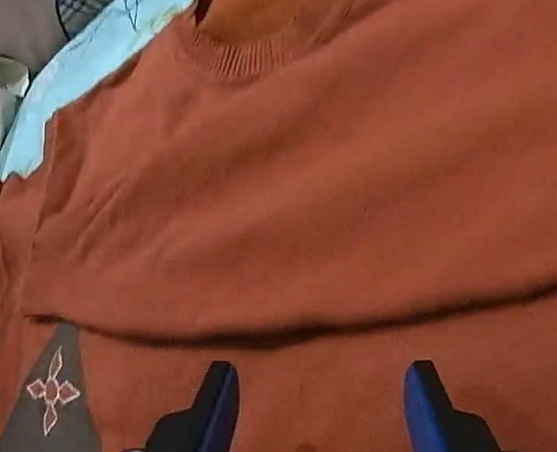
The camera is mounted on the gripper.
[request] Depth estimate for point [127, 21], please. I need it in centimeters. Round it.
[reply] The camera is 45 cm from point [127, 21].
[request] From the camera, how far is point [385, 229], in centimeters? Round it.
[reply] It's roughly 16 cm from the lens.
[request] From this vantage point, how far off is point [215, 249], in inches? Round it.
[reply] Depth: 8 in.
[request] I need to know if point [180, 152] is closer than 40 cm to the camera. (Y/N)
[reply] Y
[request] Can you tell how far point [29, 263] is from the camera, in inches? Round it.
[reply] Close to 13 in.
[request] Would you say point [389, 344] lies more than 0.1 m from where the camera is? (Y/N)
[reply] Y
